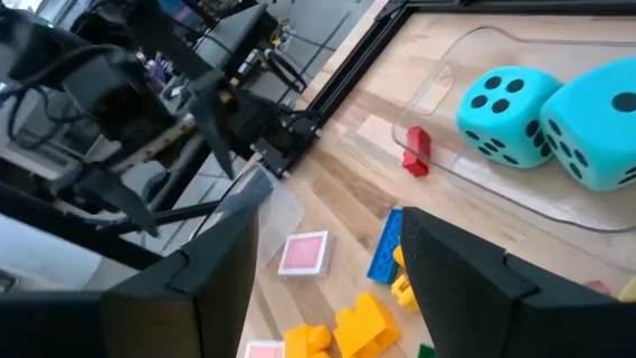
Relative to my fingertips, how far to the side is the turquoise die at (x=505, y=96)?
right 198 millimeters
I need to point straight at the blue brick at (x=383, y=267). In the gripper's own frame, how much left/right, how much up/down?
right 97 millimeters and down 230 millimeters
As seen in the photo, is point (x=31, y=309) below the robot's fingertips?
yes
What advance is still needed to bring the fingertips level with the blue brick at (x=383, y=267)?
roughly 278 millimeters
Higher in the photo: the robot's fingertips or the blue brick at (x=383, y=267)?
the robot's fingertips
